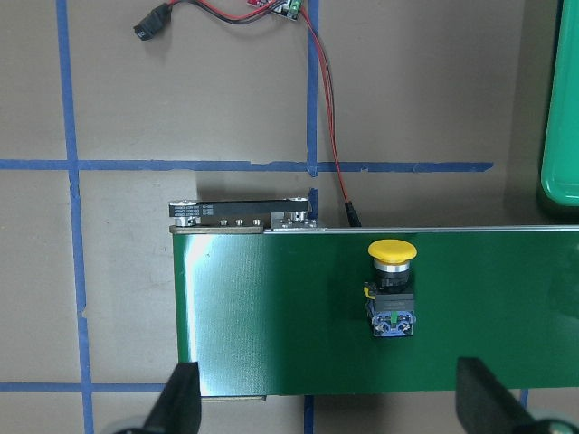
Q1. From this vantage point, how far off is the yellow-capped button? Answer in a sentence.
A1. In camera coordinates, the yellow-capped button has a depth of 346 mm.

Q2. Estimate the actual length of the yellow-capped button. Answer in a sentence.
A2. The object referred to as the yellow-capped button is roughly 39 mm long.

